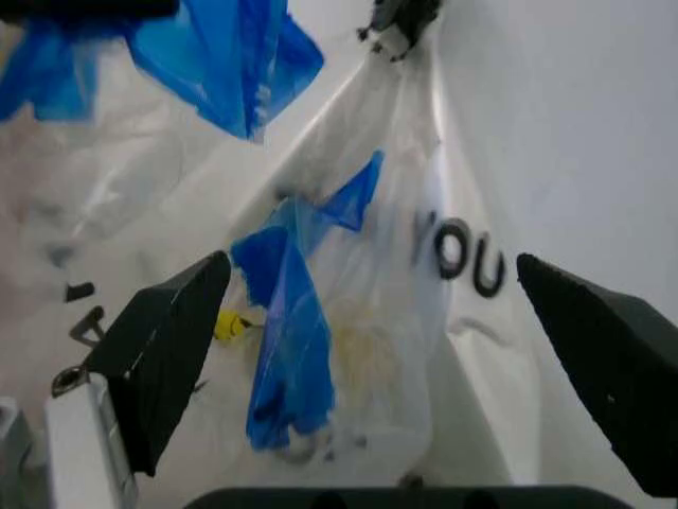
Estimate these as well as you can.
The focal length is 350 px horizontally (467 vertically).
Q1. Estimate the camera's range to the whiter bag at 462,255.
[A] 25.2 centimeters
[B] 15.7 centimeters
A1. [A]

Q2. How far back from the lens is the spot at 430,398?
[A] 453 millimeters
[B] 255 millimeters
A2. [B]

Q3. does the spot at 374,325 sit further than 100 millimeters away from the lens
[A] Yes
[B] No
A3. [A]

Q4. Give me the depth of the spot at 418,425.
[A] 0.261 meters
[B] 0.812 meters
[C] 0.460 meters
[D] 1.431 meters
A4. [A]

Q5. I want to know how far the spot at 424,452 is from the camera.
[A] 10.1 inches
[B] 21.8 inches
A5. [A]

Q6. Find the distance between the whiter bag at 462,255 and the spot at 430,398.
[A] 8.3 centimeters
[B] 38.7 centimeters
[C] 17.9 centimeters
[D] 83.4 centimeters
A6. [A]

